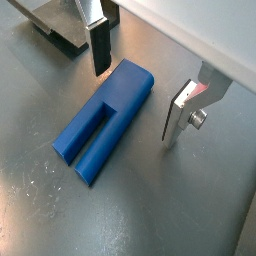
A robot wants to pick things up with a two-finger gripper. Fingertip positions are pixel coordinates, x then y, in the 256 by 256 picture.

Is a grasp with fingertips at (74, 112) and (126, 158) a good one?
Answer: Yes

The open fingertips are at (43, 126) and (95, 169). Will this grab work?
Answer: No

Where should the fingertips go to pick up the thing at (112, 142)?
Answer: [[87, 99], [137, 137]]

